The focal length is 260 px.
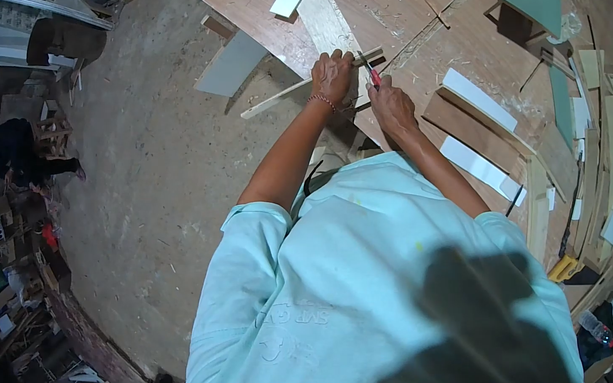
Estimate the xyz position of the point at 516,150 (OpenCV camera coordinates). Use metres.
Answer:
(0.472, -0.089, 0.440)

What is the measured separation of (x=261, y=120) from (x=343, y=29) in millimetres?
926

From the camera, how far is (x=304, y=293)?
0.21 meters

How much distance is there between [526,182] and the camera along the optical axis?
0.46 metres

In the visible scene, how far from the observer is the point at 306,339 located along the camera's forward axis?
0.563 ft

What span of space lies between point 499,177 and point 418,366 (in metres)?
0.51

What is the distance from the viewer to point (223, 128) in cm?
137.2

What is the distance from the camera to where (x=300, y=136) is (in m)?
0.36

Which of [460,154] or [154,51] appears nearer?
[460,154]

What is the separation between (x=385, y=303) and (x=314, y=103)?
32.0 cm

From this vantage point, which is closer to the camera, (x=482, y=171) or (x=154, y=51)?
(x=482, y=171)

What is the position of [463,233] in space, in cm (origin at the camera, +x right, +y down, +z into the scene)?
(15.9, 4.5, 22.9)

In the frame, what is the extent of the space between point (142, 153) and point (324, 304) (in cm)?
187.9

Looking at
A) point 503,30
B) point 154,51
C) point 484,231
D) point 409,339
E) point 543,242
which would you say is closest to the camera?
point 409,339

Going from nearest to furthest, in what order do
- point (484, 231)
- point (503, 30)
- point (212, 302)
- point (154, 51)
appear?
point (212, 302) → point (484, 231) → point (503, 30) → point (154, 51)

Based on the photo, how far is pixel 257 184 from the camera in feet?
1.06

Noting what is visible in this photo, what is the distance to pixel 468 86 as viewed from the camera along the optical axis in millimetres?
427

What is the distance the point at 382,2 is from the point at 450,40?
0.567 ft

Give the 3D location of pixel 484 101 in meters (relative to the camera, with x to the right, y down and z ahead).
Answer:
(0.365, -0.187, 0.422)

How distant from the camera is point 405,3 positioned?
423 millimetres

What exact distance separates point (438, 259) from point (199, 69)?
1.56 metres

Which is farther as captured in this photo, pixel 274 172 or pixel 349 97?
pixel 349 97

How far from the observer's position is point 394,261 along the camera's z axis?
0.23 meters
